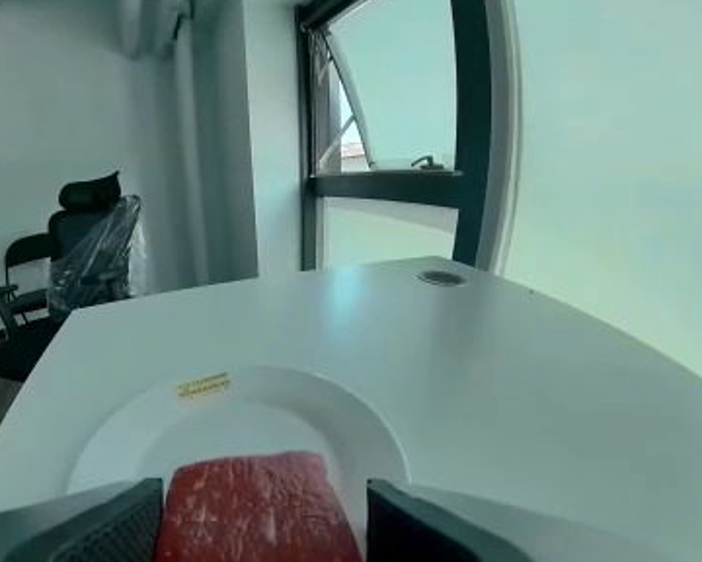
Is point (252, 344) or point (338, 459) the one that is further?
point (252, 344)

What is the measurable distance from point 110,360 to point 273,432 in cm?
17.0

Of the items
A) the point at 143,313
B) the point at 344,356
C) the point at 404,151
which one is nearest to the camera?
the point at 344,356

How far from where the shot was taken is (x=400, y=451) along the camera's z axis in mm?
136

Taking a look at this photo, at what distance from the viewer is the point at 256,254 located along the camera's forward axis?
4.794 ft

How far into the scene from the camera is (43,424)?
0.359 feet

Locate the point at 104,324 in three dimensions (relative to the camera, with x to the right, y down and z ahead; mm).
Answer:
(-266, 41, 246)

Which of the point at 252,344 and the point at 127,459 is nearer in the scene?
the point at 127,459

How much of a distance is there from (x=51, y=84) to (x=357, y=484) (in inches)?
107.47

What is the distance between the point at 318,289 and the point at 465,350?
7.38 inches

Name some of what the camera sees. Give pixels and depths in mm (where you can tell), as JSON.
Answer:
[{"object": "white plate", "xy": [215, 406], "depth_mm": 156}, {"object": "window", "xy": [383, 127]}, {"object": "office chairs", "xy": [71, 274], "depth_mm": 915}, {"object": "white table", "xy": [570, 402]}]

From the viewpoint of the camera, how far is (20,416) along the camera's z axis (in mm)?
107

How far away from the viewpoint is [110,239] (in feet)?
3.313

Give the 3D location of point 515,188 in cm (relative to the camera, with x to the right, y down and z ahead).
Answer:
(42.9, -24.1, 76.7)

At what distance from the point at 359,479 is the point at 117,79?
260.8 centimetres

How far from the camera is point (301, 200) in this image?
148.8 centimetres

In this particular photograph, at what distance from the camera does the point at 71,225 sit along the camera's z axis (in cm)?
100.3

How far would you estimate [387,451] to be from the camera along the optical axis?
13.6cm
